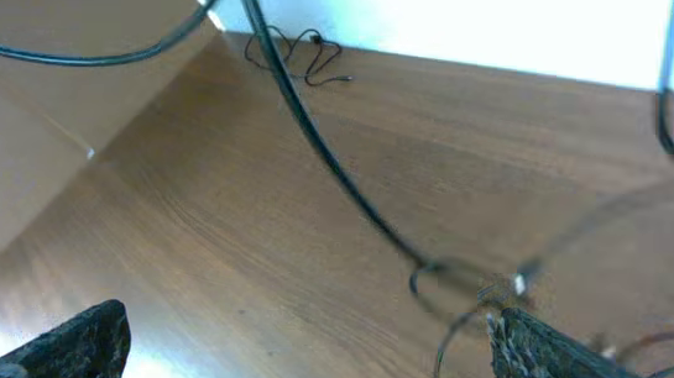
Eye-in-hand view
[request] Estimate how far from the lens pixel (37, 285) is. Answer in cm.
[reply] 66.5
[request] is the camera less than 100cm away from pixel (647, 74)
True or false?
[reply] true
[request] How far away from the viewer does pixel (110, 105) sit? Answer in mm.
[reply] 828
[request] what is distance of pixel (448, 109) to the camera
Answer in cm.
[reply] 54.8
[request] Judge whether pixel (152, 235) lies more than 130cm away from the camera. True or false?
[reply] false
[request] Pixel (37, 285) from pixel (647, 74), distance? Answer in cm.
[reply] 92.9
